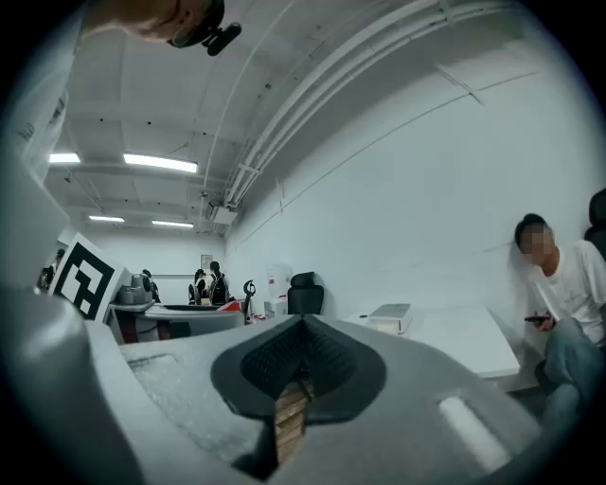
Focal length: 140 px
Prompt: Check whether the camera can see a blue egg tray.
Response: No

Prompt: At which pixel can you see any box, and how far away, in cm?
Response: column 391, row 315, 63 centimetres

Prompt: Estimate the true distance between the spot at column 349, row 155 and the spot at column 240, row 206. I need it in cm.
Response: 338 centimetres

